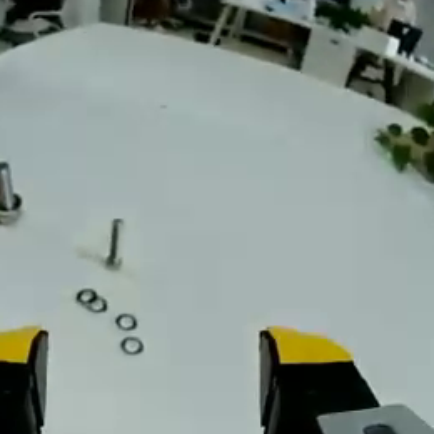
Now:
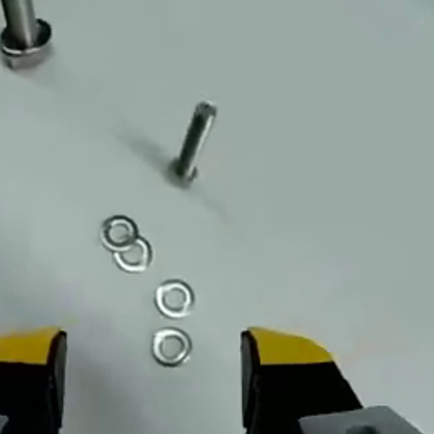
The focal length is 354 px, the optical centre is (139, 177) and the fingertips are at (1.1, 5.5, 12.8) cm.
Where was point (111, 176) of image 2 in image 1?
[71, 273]
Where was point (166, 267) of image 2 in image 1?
[116, 309]
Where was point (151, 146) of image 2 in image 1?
[92, 252]
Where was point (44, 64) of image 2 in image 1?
[19, 219]
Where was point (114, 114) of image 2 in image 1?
[68, 240]
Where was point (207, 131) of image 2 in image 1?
[122, 234]
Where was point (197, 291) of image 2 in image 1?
[140, 318]
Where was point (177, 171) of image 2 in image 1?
[110, 262]
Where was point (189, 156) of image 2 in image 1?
[115, 252]
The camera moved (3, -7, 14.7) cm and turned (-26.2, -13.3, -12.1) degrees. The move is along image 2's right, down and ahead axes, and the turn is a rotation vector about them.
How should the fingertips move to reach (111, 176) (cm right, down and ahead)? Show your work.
Same point in image 1: (71, 273)
Lens distortion: small
With the camera's turn undone = (71, 273) rotated by (26.2, 13.3, 12.1) degrees = (154, 101)
Shift in y = 101 - 176 = -75 px
Pixels from centre = 101 - 177 = -76 px
Depth = (focal length * move down - pixels from centre * move ahead) / shift = (354 * (-7) - (-76) * 14.7) / (-75) = (-2478 - (-1117.2)) / (-75) = -1360.8 / (-75) = 18.1 cm
Right of the camera = (x - centre x) * depth / focal length = (111 - 139) * 18.1 / 354 = -1.4 cm
Down from the camera = (y - centre y) * depth / focal length = (176 - 177) * 18.1 / 354 = -0.1 cm
From the fingertips = (right, down, depth) - fingertips = (-1.4, -0.1, 18.1) - (1.1, 5.5, 12.8) = (-2.5, -5.6, 5.3) cm
Between the fingers? no
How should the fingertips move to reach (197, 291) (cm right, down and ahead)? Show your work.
Same point in image 1: (140, 318)
Lens distortion: small
With the camera's turn undone = (140, 318) rotated by (26.2, 13.3, 12.1) degrees = (210, 157)
Shift in y = 157 - 291 = -134 px
Pixels from centre = 157 - 177 = -20 px
Depth = (focal length * move down - pixels from centre * move ahead) / shift = (354 * (-7) - (-20) * 14.7) / (-134) = (-2478 - (-294)) / (-134) = -2184 / (-134) = 16.3 cm
Right of the camera: about 2.8 cm
Down from the camera: about 5.5 cm
From the fingertips = (right, down, depth) - fingertips = (2.8, 5.5, 16.3) - (1.1, 5.5, 12.8) = (1.7, 0.0, 3.5) cm
Between the fingers? no
